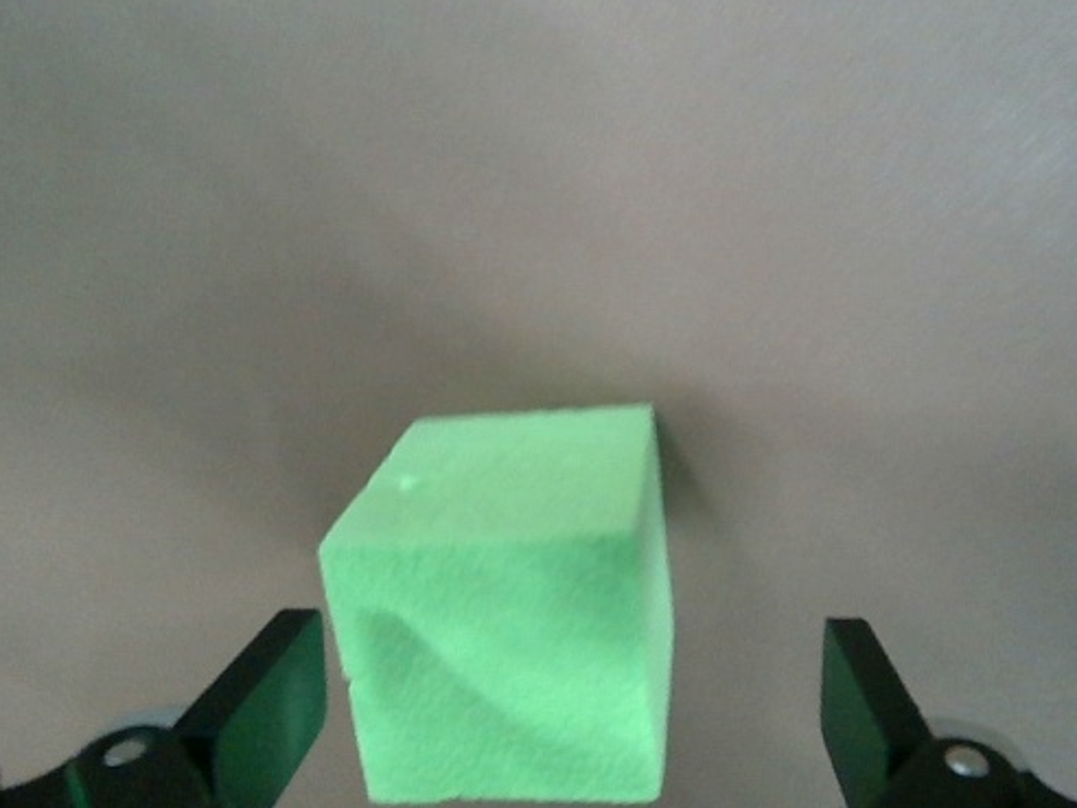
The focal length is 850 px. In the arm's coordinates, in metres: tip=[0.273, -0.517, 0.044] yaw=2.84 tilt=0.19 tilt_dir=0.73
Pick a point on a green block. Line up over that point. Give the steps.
Green block: at (498, 576)
Spot straight below the gripper: (575, 660)
Gap right in the picture ≈ -0.012 m
Gap up in the picture ≈ 0.024 m
Picture right, in the arm's axes = (cos(yaw), sin(yaw)) = (cos(2.84), sin(2.84)) = (-0.955, 0.297)
Picture up, in the arm's axes = (-sin(yaw), cos(yaw)) = (-0.297, -0.955)
Move = gap right · picture right + gap up · picture up = -0.012 · (-0.955, 0.297) + 0.024 · (-0.297, -0.955) = (0.004, -0.026) m
Target = tip + move = (0.273, -0.517) + (0.004, -0.026) = (0.277, -0.543) m
Length of the move = √(0.004² + (-0.026)²) = 0.026 m
Lined up before the move (within 0.02 m)? 0.026 ≥ 0.02, so no
